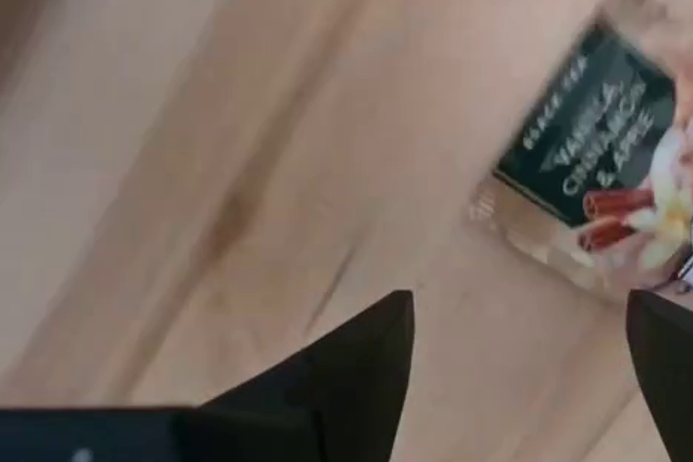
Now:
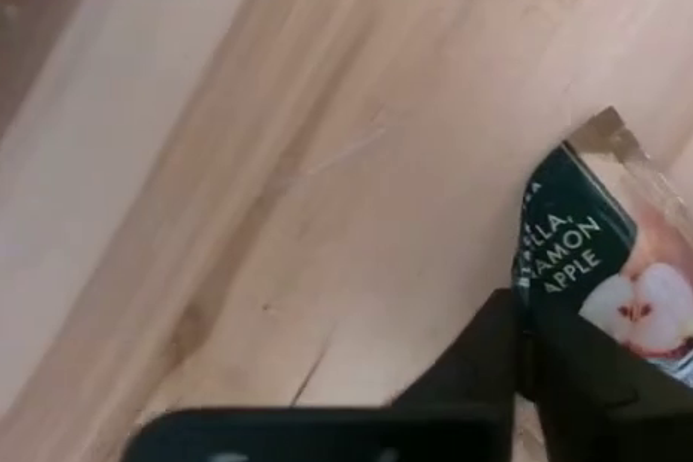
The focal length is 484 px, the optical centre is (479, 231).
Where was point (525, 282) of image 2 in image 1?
moved
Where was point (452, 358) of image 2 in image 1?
on the gripper
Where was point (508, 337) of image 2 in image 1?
on the gripper
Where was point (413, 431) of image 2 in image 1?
on the gripper
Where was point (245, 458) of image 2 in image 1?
on the gripper
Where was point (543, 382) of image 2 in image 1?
on the gripper
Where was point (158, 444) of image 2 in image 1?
on the gripper
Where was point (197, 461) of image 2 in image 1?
on the gripper
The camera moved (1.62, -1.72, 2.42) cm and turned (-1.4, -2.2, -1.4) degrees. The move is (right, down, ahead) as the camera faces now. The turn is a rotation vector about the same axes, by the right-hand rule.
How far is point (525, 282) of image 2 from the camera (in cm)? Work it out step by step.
Match in image 1: it moved, so can't triangulate
Depth by eye ≈ 8.8 cm
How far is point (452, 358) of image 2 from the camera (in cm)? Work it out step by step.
Match in image 1: it moves with the camera, so can't triangulate
Depth by eye ≈ 7.2 cm
